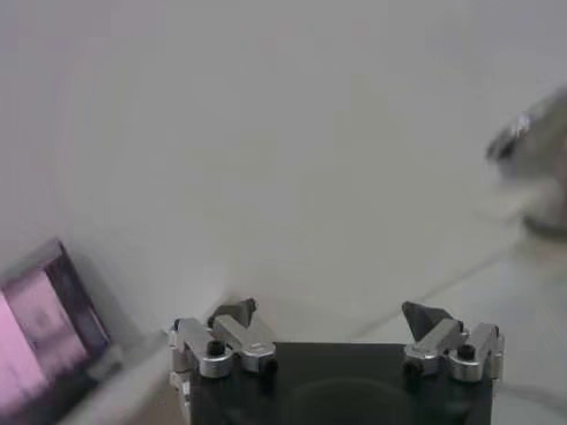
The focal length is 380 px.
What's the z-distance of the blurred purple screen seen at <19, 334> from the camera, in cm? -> 81.0 centimeters.
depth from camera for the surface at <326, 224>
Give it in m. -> 0.681 meters.
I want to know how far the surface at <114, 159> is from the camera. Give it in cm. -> 75.2 centimeters.
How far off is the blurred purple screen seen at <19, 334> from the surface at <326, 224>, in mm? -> 664 millimeters.
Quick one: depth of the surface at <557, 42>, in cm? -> 54.8 centimeters.
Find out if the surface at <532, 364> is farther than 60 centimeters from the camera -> No.
